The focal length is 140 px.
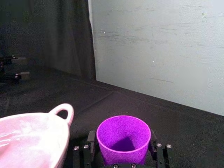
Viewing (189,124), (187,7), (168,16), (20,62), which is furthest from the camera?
(168,16)

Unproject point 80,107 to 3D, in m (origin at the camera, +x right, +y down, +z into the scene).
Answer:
(-0.084, 0.064, 0.374)

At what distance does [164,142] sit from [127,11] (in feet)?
2.155

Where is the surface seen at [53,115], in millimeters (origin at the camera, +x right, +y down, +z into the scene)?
(-101, 55, 238)

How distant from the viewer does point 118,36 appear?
779 mm

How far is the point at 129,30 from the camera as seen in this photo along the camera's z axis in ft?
2.375

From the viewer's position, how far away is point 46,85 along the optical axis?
52.2 centimetres

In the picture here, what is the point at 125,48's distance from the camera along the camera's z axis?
775 mm

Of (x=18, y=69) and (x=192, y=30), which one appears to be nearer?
(x=192, y=30)

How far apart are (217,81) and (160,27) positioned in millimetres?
332

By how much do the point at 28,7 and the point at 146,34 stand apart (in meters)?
0.628

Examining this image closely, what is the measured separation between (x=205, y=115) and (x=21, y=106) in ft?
1.589

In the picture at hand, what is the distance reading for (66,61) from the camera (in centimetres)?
88.4

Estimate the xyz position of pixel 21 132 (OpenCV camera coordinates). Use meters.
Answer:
(-0.156, 0.083, 0.236)

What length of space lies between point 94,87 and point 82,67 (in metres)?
0.457

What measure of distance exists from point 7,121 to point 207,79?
2.231ft

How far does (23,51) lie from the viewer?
75.7 centimetres

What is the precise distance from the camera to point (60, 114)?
1.130ft

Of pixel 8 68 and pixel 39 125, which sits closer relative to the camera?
pixel 39 125

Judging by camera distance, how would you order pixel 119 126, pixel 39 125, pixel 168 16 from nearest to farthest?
pixel 119 126, pixel 39 125, pixel 168 16

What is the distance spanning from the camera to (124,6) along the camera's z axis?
704 mm

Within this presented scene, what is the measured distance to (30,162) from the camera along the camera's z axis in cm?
20.4

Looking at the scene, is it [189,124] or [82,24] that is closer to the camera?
[189,124]
